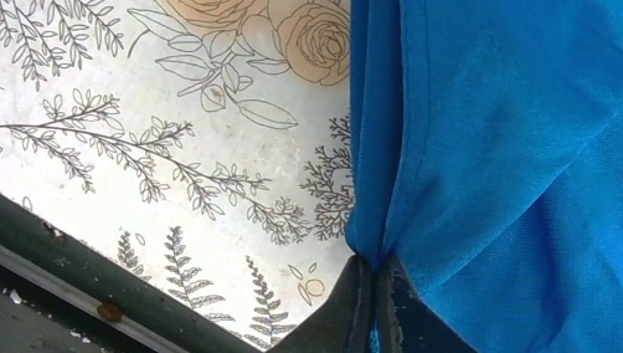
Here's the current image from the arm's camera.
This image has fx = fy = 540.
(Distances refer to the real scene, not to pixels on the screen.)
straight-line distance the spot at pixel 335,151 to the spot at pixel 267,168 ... 0.025 m
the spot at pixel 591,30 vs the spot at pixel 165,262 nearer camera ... the spot at pixel 591,30
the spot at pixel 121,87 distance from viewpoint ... 0.192 m
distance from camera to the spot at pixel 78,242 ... 0.216 m
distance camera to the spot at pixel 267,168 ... 0.193 m
